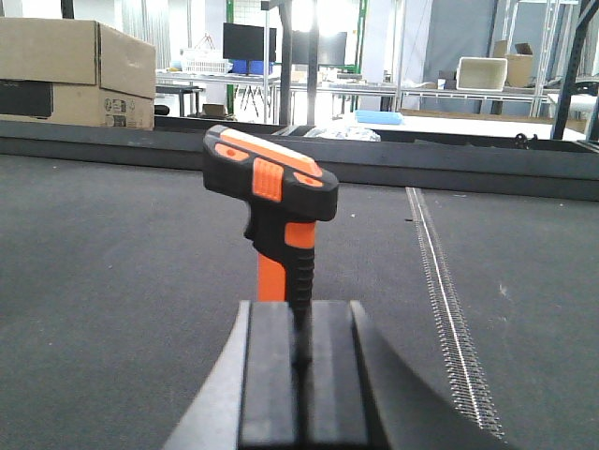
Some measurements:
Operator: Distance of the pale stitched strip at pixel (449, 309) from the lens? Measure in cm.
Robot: About 47.1 centimeters from the camera.
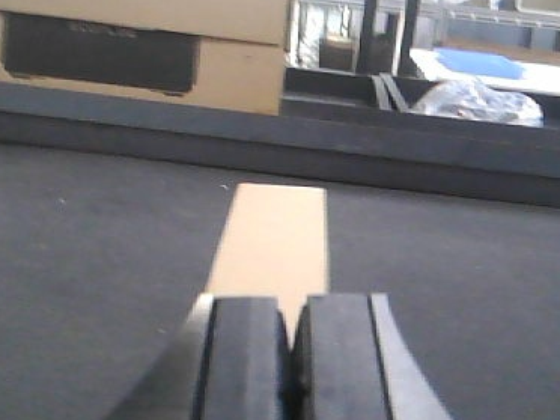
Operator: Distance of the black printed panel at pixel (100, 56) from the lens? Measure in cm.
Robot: About 94.3 centimeters from the camera.
